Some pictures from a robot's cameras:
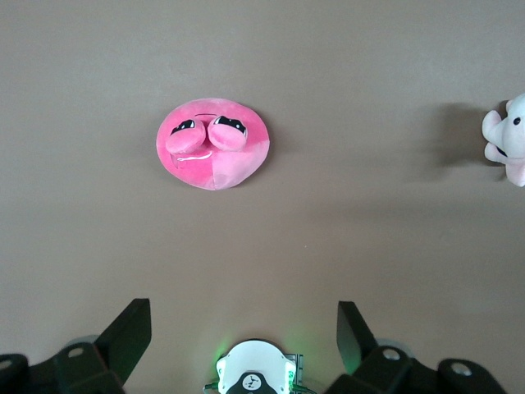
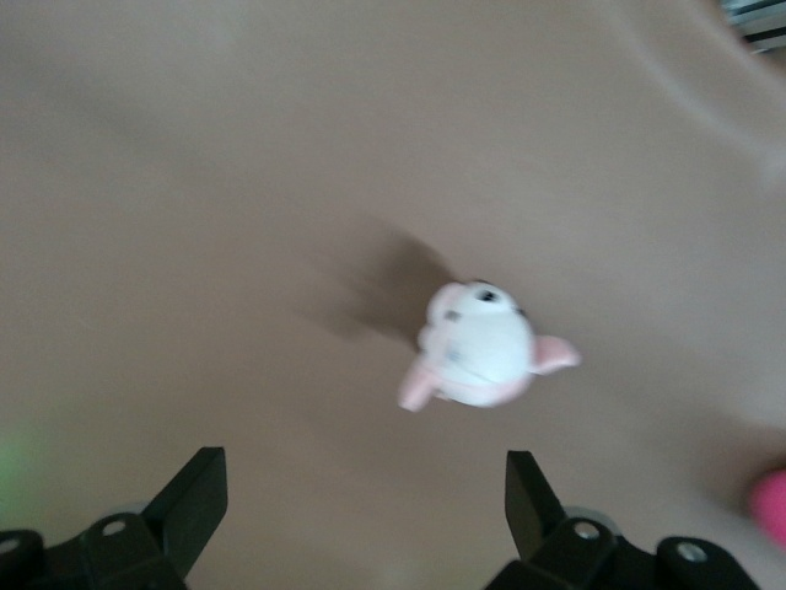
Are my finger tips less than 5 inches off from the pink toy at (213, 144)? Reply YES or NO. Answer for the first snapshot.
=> NO
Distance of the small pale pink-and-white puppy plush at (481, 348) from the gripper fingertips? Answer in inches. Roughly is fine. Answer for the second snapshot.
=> 11
